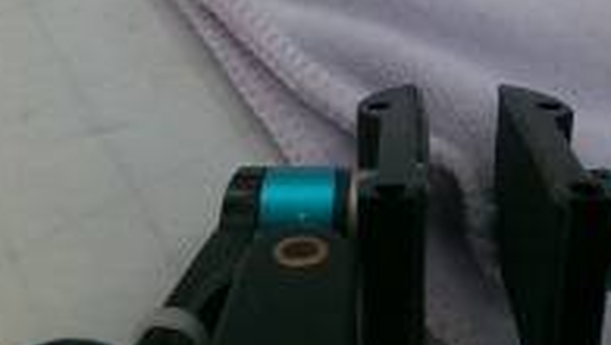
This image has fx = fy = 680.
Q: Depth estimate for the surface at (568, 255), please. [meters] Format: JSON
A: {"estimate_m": 0.073}
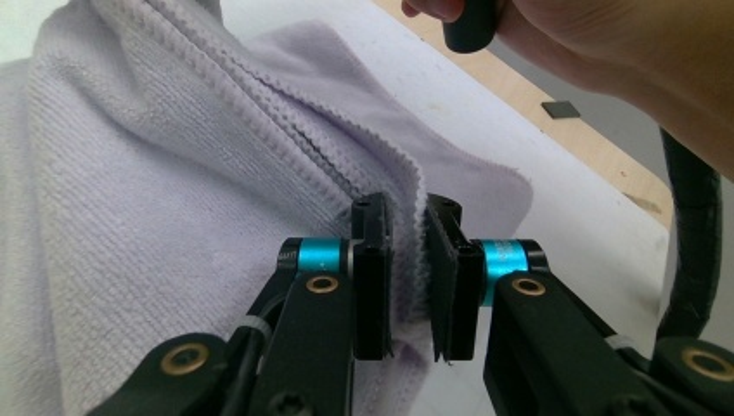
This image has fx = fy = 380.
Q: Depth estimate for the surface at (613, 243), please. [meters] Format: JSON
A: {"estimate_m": 0.251}
